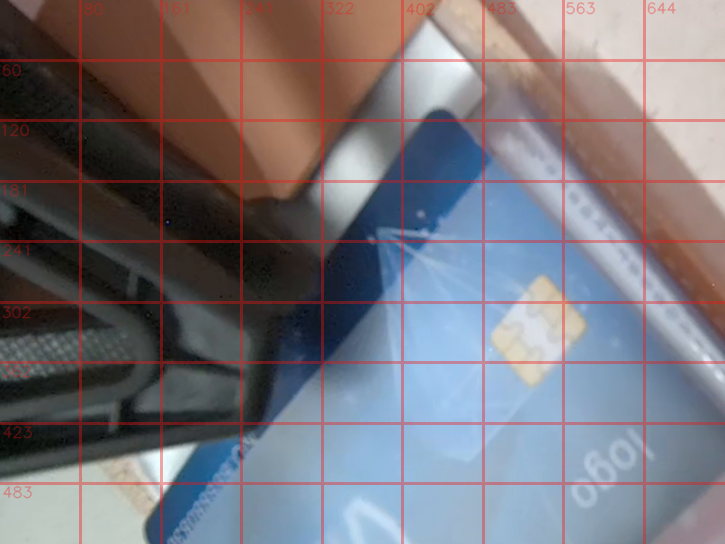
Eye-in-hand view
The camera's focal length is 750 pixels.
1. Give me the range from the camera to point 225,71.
12 centimeters
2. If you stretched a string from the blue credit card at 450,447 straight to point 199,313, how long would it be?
3 centimeters
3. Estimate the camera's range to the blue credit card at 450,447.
10 centimeters
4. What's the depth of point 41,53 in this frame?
13 centimeters
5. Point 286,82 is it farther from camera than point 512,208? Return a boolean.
true
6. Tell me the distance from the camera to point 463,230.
9 centimeters
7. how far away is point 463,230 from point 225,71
5 centimeters
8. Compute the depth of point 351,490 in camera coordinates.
11 centimeters
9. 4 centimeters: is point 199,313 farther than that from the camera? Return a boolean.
true
